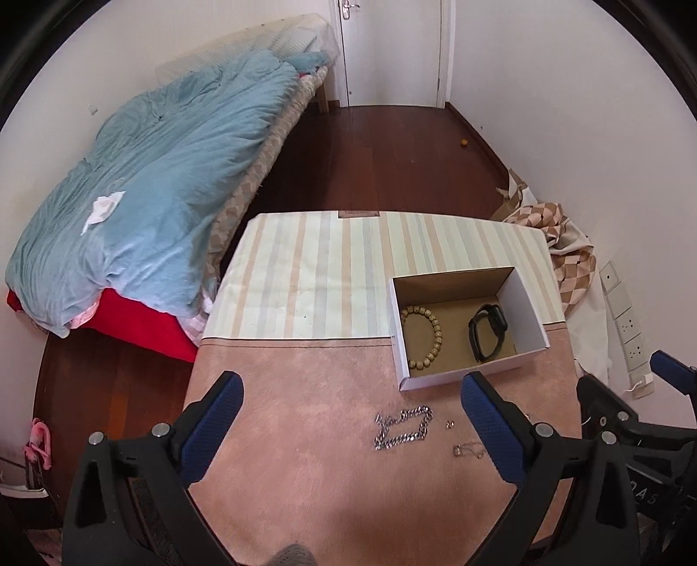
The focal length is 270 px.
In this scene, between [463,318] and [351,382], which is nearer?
[351,382]

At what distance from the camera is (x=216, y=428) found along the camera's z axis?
0.08 metres

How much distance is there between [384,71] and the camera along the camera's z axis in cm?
163.9

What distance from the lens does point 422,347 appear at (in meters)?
0.33

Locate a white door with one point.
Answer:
(392, 48)

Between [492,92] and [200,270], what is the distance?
5.778ft

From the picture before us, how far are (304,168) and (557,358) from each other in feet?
4.79

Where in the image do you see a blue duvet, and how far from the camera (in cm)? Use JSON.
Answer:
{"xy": [153, 183], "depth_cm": 36.0}

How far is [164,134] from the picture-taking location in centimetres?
64.7

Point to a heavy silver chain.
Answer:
(403,429)

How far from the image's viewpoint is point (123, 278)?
1.065ft

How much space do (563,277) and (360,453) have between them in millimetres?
791

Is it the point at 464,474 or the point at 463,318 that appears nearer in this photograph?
the point at 464,474

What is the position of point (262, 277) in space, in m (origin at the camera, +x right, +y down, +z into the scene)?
(-0.142, -0.028, 0.414)

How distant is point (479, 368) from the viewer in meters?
0.25

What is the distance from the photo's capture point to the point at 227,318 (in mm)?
378

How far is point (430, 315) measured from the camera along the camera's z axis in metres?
0.35

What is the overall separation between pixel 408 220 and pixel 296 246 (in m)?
0.20

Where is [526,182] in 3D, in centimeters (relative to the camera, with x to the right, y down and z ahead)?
(86.9, -55.5, 102.0)

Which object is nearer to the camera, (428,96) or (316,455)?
(316,455)
